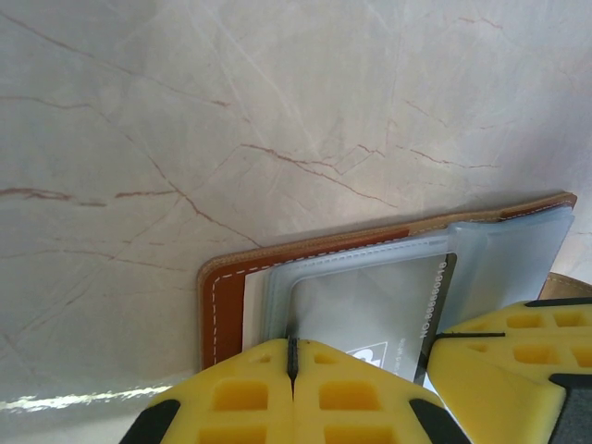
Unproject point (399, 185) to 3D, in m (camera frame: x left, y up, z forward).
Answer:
(-0.028, 0.010, 0.095)

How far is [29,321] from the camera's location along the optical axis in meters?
0.06

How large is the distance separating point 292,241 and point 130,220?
36 millimetres

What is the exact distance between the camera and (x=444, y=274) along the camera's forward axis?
110mm

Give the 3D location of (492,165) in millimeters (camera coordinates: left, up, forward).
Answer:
(-64, 18, 114)

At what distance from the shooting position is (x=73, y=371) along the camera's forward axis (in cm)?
7.0

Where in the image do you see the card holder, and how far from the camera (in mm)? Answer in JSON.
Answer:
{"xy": [222, 305], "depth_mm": 79}

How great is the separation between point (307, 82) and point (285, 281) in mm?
43

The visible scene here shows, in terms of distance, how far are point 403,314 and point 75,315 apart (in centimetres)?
8.5

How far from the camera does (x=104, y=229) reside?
0.204ft

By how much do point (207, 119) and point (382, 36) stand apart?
0.132 feet

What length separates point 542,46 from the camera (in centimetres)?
10.1

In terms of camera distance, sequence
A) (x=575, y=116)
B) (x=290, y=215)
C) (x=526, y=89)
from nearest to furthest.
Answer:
(x=290, y=215) < (x=526, y=89) < (x=575, y=116)

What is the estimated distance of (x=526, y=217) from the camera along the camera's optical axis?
0.13 metres

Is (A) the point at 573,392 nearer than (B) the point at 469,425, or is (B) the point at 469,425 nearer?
(A) the point at 573,392

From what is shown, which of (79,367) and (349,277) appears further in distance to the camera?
(349,277)

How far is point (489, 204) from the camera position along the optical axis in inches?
4.84

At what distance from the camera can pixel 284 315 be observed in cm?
8.8
